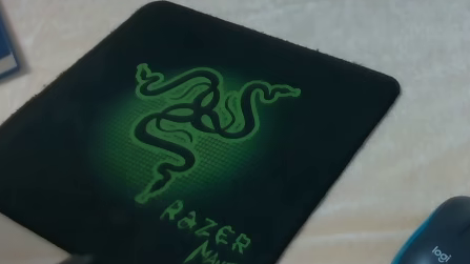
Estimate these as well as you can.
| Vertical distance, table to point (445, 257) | 3.9 centimetres |
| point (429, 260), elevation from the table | 3.7 centimetres |
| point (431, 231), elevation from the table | 3.6 centimetres |
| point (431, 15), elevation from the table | 0.0 centimetres |
